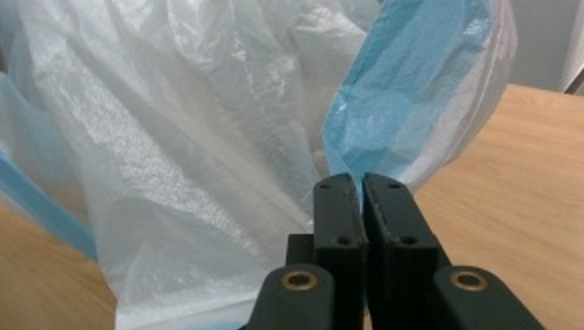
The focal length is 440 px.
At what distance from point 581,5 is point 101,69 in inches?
72.81

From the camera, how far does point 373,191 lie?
3.77 inches

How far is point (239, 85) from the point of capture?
153 millimetres

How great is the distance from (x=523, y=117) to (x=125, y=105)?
17.66 inches

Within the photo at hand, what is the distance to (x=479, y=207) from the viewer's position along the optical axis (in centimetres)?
34.6

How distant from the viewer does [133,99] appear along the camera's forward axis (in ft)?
0.505

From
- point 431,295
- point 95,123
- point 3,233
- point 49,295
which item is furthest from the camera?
point 3,233

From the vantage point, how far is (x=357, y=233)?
0.258 ft

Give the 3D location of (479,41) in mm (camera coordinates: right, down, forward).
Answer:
(56, -37, 129)

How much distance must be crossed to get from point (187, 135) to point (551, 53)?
186.1 centimetres

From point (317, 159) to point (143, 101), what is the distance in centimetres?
6.3

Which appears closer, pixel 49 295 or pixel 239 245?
pixel 239 245

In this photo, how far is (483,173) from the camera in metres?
0.387

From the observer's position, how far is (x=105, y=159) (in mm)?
147

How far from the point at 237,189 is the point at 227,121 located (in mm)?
24

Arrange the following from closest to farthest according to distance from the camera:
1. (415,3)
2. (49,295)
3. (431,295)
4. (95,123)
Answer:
(431,295)
(415,3)
(95,123)
(49,295)

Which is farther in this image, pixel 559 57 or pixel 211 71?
pixel 559 57

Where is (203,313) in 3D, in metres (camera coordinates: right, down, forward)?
(-0.028, 0.047, 0.137)

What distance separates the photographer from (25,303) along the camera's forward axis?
1.025 feet

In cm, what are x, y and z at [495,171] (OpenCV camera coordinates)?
(18.6, 0.5, 38.7)

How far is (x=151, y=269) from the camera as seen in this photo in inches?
5.73

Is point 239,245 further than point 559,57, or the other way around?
point 559,57
